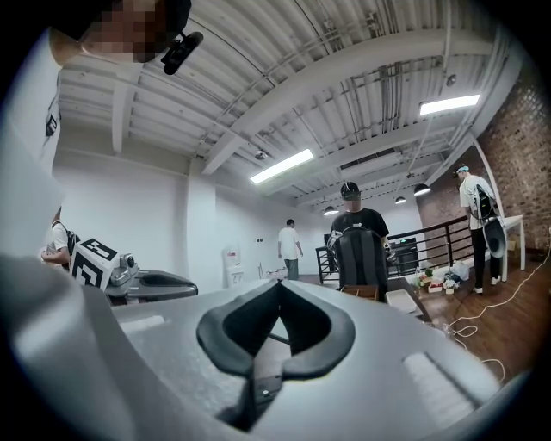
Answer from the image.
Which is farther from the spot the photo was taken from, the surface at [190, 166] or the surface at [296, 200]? the surface at [296, 200]
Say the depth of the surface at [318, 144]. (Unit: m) about 2.32m
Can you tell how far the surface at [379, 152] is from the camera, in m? about 2.35m
